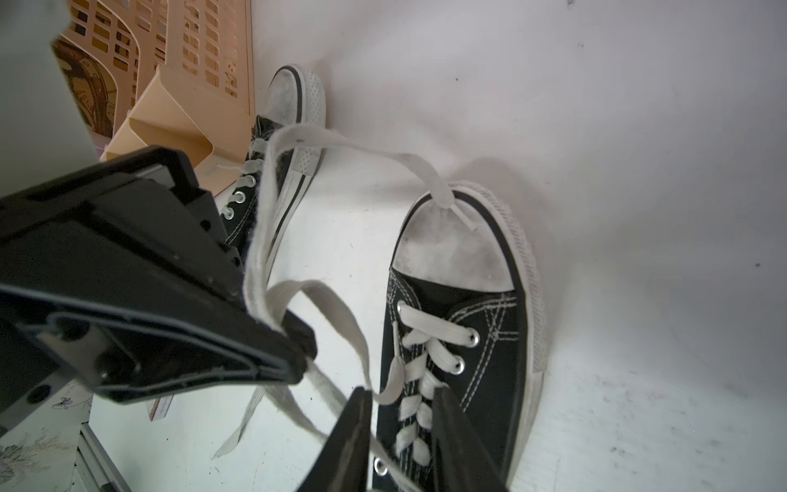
Prompt: Do I correct left or right to get aligned with the black sneaker seen at x=465, y=308?
A: right
B: left
Response: A

Prompt: Estimate how much forward motion is left before the fingertips come level with the black sneaker seen at x=465, y=308.
A: 424 mm
B: 204 mm
C: 98 mm
D: 47 mm
Response: D

